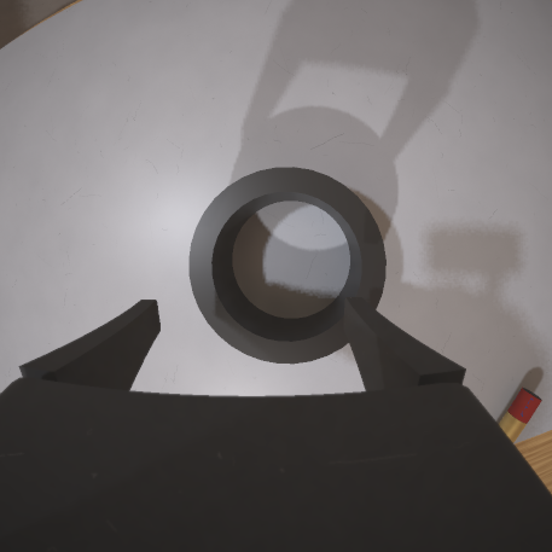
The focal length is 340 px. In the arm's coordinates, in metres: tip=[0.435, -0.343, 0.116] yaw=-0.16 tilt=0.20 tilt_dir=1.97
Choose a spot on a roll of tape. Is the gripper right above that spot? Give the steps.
Roll of tape: at (230, 297)
Spot straight below the gripper: (272, 282)
Offset right in the image ≈ -0.022 m
Offset up in the image ≈ -0.004 m
Image right, in the arm's axes = (cos(yaw), sin(yaw)) = (cos(-0.16), sin(-0.16)) = (0.987, -0.159)
Image up, in the arm's axes = (-sin(yaw), cos(yaw)) = (0.159, 0.987)
Move = offset right * image right + offset up * image up = -0.022 * (0.987, -0.159) + (-0.004) * (0.159, 0.987) = (-0.022, 0.000) m
Target = tip + move = (0.435, -0.343) + (-0.022, 0.000) = (0.413, -0.343) m
Length of the move = sqrt((-0.022)^2 + 0.000^2) = 0.022 m
Lined up (within 0.02 m)? 0.022 >= 0.02, so no
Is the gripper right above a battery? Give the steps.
Battery: at (519, 413)
Spot straight below the gripper: (272, 282)
Offset right in the image ≈ 0.187 m
Offset up in the image ≈ -0.099 m
Image right, in the arm's axes = (cos(yaw), sin(yaw)) = (cos(-0.16), sin(-0.16)) = (0.987, -0.159)
Image up, in the arm's axes = (-sin(yaw), cos(yaw)) = (0.159, 0.987)
Move = offset right * image right + offset up * image up = 0.187 * (0.987, -0.159) + (-0.099) * (0.159, 0.987) = (0.169, -0.127) m
Target = tip + move = (0.435, -0.343) + (0.169, -0.127) = (0.604, -0.470) m
Length of the move = sqrt(0.169^2 + (-0.127)^2) = 0.211 m
Lined up (within 0.02 m)? 0.211 >= 0.02, so no
